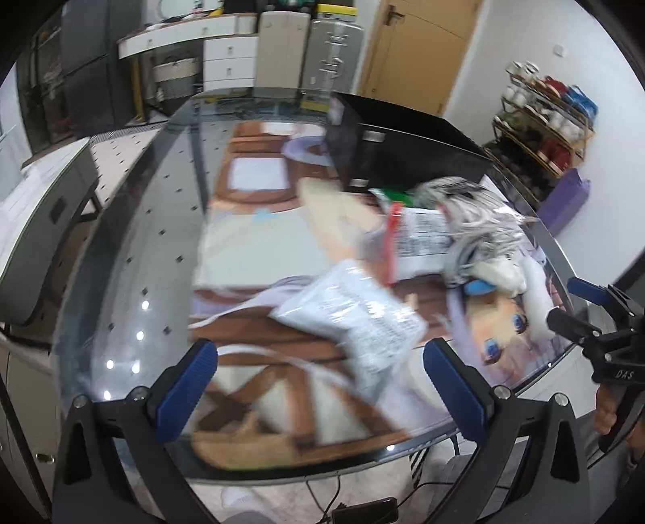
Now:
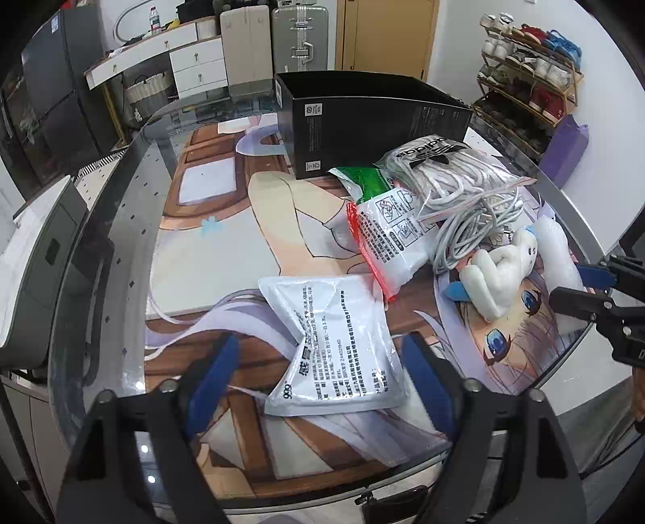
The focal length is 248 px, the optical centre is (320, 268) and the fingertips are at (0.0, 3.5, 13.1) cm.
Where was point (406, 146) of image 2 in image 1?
[437, 181]
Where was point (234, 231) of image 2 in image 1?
[285, 224]
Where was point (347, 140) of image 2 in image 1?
[392, 168]
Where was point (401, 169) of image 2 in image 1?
[435, 199]
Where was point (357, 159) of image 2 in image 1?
[394, 184]
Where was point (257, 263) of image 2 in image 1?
[309, 256]
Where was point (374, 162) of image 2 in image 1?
[405, 189]
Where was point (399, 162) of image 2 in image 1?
[434, 193]
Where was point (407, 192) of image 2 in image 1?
[441, 217]
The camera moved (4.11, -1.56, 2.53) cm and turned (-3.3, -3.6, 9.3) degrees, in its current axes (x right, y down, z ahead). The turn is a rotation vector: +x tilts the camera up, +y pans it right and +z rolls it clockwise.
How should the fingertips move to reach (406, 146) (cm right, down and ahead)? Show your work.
In image 1: (437, 181)
Lens distortion: too large to triangulate
Depth by eye ≈ 17.6 cm
Right of the camera ≈ 6.9 cm
Down from the camera ≈ -9.9 cm
Offset = (right, down, depth) - fingertips = (6.9, -9.9, 17.6) - (0.0, 3.5, 13.1) = (6.9, -13.4, 4.5) cm
Would closing now pinch that exact spot? no
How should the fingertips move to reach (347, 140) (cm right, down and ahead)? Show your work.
In image 1: (392, 168)
Lens distortion: noticeable, but triangulation still works here
With the camera's turn undone = (392, 168) rotated by (3.3, 3.6, -9.3) degrees = (392, 137)
Parallax in x = 392 - 347 = 45 px
Pixels from centre = 392 - 320 = 72 px
Depth = (focal length · move right - pixels from centre · move ahead) / parallax = (248 · 4.11 - 72 · 2.53) / 45 = (1019.28 - 182.16) / 45 = 837.12 / 45 = 18.6 cm
Right of the camera ≈ 2.2 cm
Down from the camera ≈ -10.6 cm
Offset = (right, down, depth) - fingertips = (2.2, -10.6, 18.6) - (0.0, 3.5, 13.1) = (2.2, -14.1, 5.5) cm
Would closing now pinch that exact spot? no
